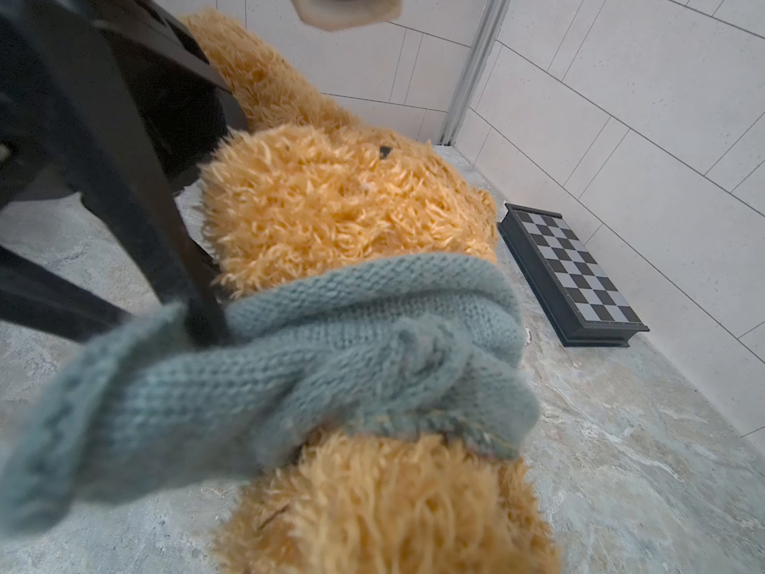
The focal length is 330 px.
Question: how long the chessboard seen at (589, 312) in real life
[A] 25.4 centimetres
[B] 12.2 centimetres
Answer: [A]

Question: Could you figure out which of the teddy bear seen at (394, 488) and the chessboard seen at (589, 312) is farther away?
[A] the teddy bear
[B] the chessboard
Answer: [B]

